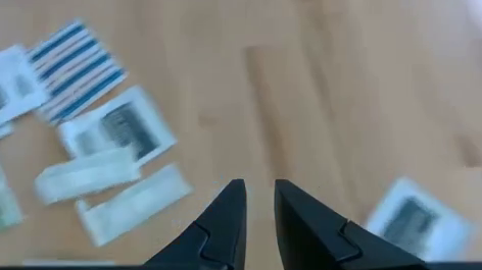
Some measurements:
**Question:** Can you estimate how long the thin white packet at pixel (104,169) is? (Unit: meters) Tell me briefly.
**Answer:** The longest side of the thin white packet at pixel (104,169) is approximately 0.058 meters.

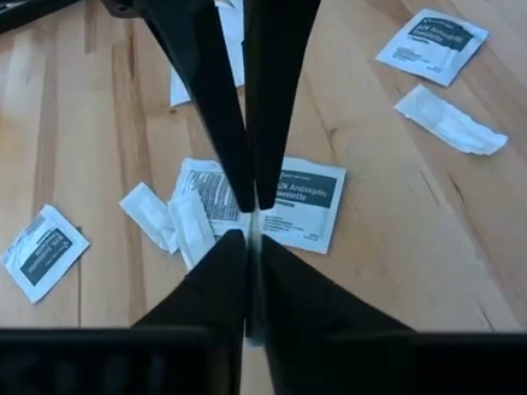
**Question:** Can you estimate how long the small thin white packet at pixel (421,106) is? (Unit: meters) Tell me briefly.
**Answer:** The longest side of the small thin white packet at pixel (421,106) is approximately 0.059 meters.

